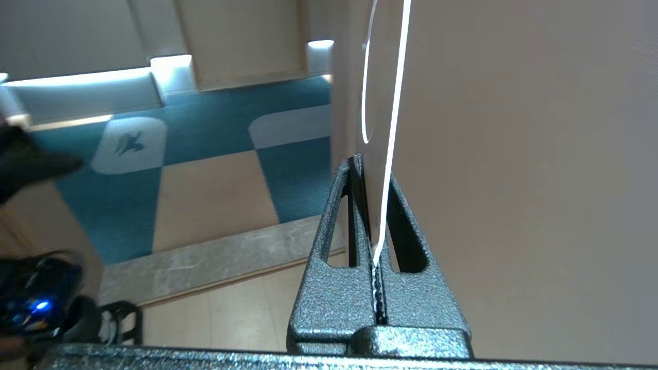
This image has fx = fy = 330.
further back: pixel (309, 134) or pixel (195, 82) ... pixel (195, 82)
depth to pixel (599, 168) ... 10.0 inches
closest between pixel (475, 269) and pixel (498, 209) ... pixel (498, 209)
